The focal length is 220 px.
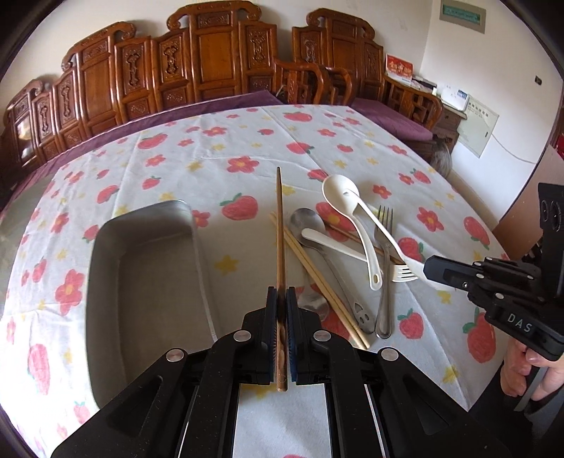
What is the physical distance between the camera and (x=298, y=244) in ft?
0.811

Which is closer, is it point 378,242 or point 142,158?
point 378,242

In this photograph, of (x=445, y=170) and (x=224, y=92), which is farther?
(x=445, y=170)

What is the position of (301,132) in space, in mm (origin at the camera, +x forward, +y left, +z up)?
(444, -44, 240)

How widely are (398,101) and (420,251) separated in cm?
139.8

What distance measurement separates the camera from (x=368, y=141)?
45.8cm

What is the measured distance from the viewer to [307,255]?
0.244 metres

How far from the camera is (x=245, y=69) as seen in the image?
906mm

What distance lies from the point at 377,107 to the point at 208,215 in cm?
125.5

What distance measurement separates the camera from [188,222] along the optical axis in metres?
0.229

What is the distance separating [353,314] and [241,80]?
1.244 meters

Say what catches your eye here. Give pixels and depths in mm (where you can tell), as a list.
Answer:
- white plastic fork (402,273): 227 mm
- metal tray (141,218): 208 mm
- white soup spoon (338,190): 295 mm
- dark brown chopstick (280,229)
- metal fork (384,247): 255 mm
- metal spoon (307,222): 255 mm

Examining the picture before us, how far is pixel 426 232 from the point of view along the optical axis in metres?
0.281

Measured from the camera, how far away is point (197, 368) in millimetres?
67

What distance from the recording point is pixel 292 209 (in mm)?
287

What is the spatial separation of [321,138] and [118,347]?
0.500m

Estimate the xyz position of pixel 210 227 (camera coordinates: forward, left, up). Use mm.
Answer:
(261, 89, 16)

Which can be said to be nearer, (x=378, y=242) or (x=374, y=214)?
(x=378, y=242)
